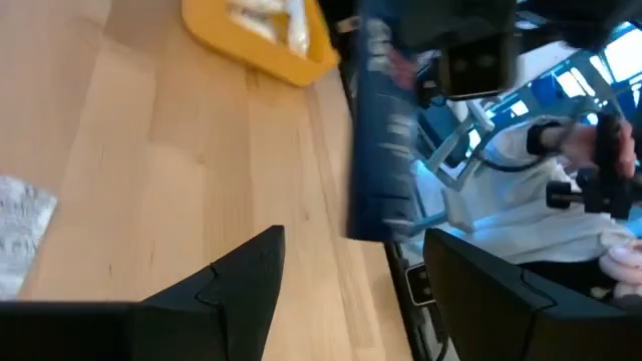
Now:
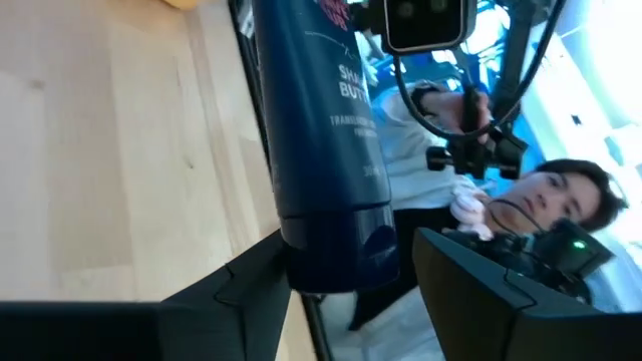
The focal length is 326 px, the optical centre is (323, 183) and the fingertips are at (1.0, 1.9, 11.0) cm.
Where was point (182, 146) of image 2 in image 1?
[300, 202]
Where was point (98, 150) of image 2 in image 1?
[237, 209]
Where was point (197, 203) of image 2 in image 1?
[311, 251]
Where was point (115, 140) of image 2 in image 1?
[249, 199]
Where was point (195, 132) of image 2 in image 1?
[311, 187]
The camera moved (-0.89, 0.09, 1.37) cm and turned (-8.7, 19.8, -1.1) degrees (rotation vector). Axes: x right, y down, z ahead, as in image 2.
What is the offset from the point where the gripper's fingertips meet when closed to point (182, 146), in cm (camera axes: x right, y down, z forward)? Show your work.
In image 1: (300, 202)
Lens distortion: small
Without the rotation = (300, 202) rotated by (8.7, -19.8, 1.1) degrees = (179, 150)
Shift in y = 150 − 146 = 4 px, too small to triangulate
Depth ≈ 30.4 cm
Right of the camera ≈ -13.3 cm
Down from the camera ≈ -3.4 cm
From the fingertips = (right, down, depth) − fingertips = (-13.3, -3.4, 30.4) − (1.0, 1.9, 11.0) = (-14.3, -5.3, 19.4) cm
Between the fingers? no
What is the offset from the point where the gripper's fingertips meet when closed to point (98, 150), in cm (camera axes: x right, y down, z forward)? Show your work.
In image 1: (237, 209)
Lens distortion: small
Without the rotation = (237, 209) rotated by (8.7, -19.8, 1.1) degrees = (98, 156)
Shift in y = 156 − 150 = 6 px, too small to triangulate
Depth ≈ 23.5 cm
Right of the camera ≈ -16.4 cm
Down from the camera ≈ -2.4 cm
From the fingertips = (right, down, depth) − fingertips = (-16.4, -2.4, 23.5) − (1.0, 1.9, 11.0) = (-17.4, -4.3, 12.5) cm
Between the fingers? no
